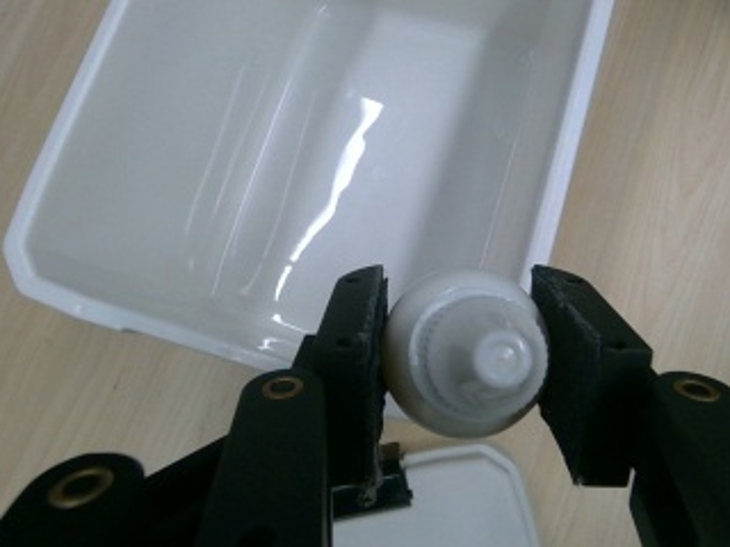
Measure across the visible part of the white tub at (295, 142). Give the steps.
Actual size: about 19.0 cm
Edge pixels: (28, 184), (566, 184)
Size in the image = 566 - 28 = 538 px
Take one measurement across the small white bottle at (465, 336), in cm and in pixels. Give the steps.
Actual size: about 3.0 cm
Edge pixels: (465, 270), (465, 436)
Size in the image = 436 - 270 = 166 px
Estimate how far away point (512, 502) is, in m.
0.243
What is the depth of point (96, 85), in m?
0.189
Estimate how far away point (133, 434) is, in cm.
28.1
